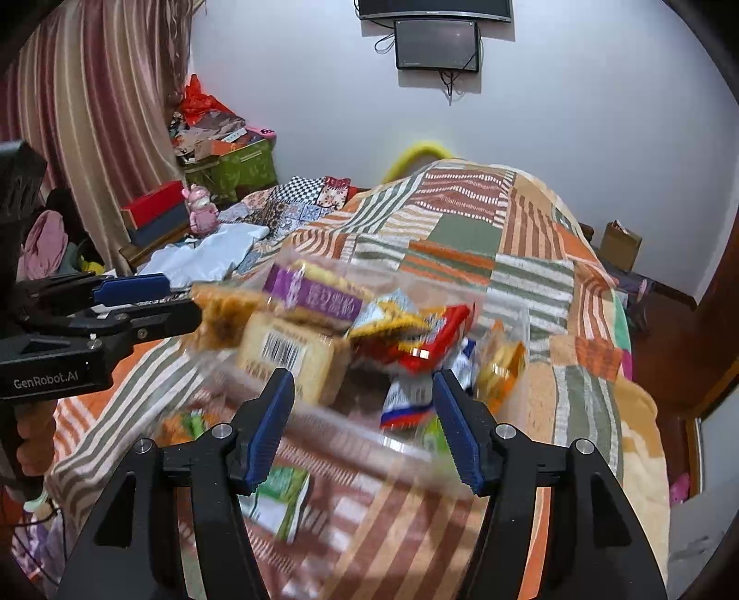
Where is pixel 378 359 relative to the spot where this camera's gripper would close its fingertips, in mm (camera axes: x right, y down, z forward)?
(11, 2, 74)

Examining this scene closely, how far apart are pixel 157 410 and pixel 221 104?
6.973 ft

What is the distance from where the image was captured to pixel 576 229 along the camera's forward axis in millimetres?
563

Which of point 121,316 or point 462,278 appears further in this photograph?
point 462,278

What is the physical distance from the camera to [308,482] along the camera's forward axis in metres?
0.165

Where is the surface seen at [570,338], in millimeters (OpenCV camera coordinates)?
(239, 36, 262)

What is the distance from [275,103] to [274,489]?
75.43 inches

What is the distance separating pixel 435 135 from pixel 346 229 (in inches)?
44.63

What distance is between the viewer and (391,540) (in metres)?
0.143

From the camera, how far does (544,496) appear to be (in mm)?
147

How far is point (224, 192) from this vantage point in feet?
4.508

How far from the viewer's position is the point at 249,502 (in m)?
0.152

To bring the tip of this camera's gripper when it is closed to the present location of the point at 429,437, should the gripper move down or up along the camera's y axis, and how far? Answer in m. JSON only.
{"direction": "down", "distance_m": 0.054}

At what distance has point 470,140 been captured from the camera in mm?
1195

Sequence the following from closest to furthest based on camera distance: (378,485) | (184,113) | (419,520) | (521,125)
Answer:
(419,520) → (378,485) → (521,125) → (184,113)

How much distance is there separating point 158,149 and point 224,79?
0.690 m

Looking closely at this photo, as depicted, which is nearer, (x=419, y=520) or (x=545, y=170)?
(x=419, y=520)

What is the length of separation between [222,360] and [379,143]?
1.536 m

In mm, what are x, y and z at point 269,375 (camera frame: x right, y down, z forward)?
(-64, 48, 188)

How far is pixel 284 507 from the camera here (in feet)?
0.489

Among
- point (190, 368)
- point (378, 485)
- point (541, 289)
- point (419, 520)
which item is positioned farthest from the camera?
point (541, 289)

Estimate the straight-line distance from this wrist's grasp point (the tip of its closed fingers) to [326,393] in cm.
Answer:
6.4

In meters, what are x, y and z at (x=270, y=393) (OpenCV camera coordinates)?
(-0.032, 0.031, 0.096)

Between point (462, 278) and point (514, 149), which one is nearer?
point (462, 278)

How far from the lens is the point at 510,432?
0.071 meters

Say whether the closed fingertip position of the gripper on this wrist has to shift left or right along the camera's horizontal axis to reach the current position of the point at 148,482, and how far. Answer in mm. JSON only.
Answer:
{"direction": "left", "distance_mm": 55}

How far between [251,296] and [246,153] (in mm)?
1581
